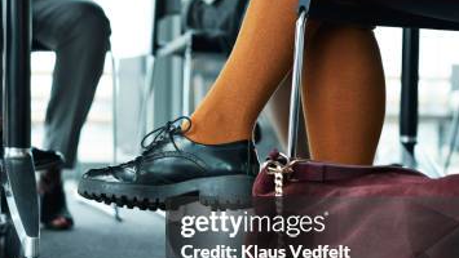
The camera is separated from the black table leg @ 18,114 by 212.6 centimeters.
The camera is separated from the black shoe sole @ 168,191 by 195.3 centimeters.
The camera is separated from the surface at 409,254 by 161.2 centimeters.
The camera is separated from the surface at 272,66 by 194.6 centimeters.
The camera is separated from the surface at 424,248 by 160.7 centimeters.
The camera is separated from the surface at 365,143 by 202.2 centimeters.
